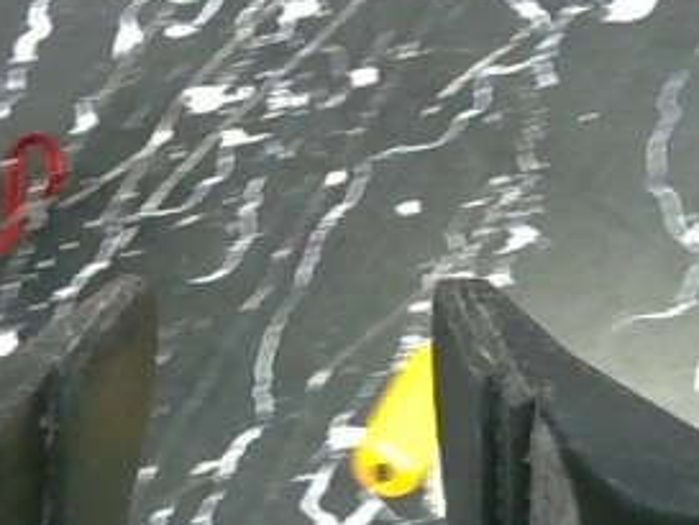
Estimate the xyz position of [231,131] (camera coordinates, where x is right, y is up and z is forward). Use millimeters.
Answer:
(-40, 45, 343)

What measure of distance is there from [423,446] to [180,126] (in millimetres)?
137

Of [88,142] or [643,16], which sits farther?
[88,142]

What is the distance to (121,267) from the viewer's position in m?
0.342

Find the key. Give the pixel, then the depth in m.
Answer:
(398, 431), 0.306 m

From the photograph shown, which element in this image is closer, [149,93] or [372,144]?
[372,144]

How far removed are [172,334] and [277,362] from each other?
1.48 inches

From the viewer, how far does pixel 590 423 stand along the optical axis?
0.089 meters

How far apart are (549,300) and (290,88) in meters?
0.113

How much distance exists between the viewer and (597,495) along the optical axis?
0.217ft

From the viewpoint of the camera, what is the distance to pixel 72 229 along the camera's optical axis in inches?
13.76

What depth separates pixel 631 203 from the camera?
30.8cm

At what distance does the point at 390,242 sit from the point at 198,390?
78 millimetres

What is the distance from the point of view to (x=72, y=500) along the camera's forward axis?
0.097 meters

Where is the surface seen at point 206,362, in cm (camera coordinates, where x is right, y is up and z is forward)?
(-4.6, -3.2, 32.9)

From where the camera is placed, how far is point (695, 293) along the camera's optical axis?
0.299 meters

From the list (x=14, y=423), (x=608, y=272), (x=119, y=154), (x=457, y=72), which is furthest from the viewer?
(x=119, y=154)

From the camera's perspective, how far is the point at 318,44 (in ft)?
1.122
